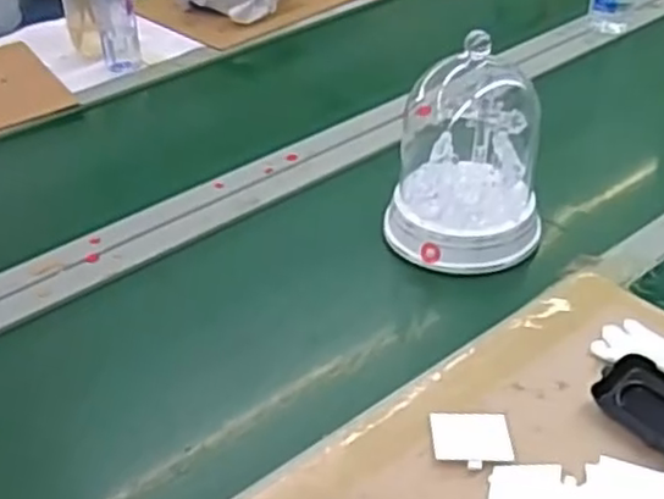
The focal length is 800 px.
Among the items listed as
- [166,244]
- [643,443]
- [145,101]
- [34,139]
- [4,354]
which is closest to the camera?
[643,443]

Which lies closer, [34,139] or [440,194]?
[440,194]

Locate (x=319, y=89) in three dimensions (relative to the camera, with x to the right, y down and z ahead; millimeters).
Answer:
(-25, -289, 1461)

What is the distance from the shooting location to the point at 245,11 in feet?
4.32

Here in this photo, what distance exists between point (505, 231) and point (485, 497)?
29.5 centimetres

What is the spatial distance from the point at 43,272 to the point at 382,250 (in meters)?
0.35

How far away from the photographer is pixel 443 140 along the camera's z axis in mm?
814

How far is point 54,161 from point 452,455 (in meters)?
0.73

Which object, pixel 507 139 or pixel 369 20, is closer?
pixel 507 139

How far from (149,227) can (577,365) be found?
46.1cm

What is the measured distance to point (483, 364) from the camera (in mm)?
694

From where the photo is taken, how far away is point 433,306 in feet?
2.78

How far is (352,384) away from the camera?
2.756 feet

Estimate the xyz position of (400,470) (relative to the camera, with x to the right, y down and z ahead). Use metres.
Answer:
(0.050, 0.162, 0.579)

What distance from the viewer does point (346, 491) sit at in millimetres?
564

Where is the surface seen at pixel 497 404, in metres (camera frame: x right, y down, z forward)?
(0.131, 0.124, 0.637)

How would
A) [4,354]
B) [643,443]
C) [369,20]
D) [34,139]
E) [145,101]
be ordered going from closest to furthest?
[643,443], [4,354], [34,139], [145,101], [369,20]

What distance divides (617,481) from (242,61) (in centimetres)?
97.7

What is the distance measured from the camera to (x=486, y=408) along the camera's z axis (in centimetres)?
63.5

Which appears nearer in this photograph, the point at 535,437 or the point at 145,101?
the point at 535,437

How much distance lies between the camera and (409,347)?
85.0cm

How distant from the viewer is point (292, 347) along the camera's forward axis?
847 millimetres

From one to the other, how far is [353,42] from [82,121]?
22.31 inches
